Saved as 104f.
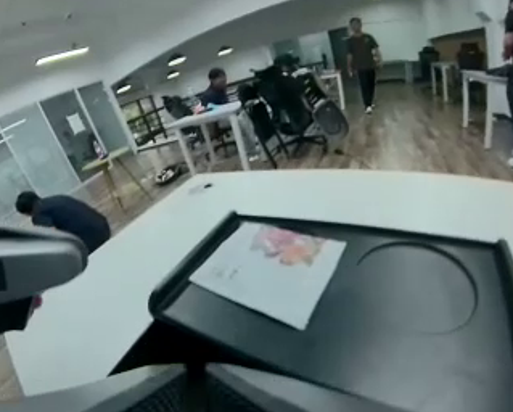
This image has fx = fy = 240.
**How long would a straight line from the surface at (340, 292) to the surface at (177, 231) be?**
32.5 centimeters.

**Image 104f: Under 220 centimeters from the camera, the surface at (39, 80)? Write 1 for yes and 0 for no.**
0

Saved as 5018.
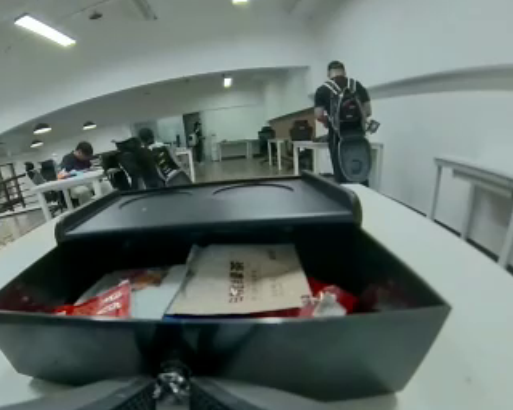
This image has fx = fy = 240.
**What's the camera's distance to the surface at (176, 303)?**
13.4 centimeters.

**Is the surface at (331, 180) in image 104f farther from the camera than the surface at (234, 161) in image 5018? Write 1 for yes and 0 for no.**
0

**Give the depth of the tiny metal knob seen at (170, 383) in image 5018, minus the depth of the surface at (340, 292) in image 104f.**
-6.8 centimeters.

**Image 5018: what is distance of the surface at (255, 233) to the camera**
18.4 centimeters.

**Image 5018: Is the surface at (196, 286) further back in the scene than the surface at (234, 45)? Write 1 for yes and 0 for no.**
0

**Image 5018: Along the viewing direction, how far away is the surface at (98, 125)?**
420.5 centimeters.

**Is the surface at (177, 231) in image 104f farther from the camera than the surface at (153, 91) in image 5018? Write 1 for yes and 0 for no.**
0

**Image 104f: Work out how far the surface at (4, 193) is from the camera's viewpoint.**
302.4 centimeters.

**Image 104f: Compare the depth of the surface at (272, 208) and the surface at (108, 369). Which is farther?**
The surface at (272, 208).

